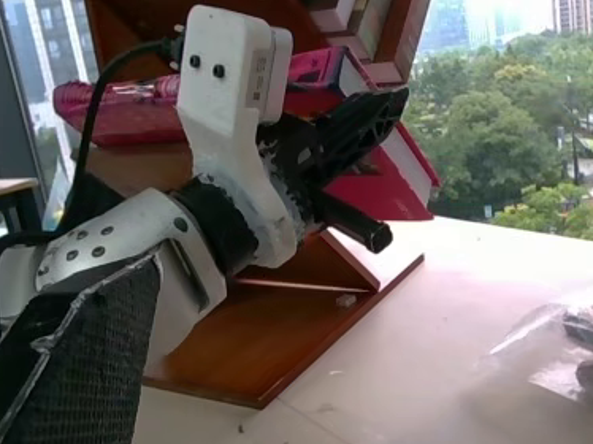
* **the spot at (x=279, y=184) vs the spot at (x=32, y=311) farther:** spot at (x=279, y=184)
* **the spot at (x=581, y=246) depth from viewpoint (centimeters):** 59.7
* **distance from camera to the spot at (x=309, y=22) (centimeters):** 46.2
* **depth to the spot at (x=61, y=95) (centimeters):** 43.6
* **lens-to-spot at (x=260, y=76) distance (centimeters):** 26.5
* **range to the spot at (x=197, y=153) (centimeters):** 29.1
